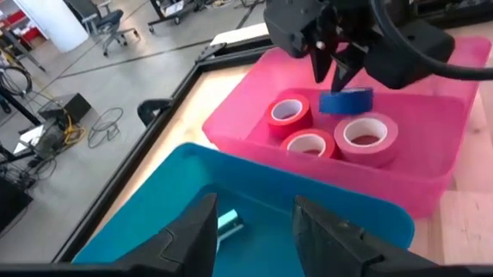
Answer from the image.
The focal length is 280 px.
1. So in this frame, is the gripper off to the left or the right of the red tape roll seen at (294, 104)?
left
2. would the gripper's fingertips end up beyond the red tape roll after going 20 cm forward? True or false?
false
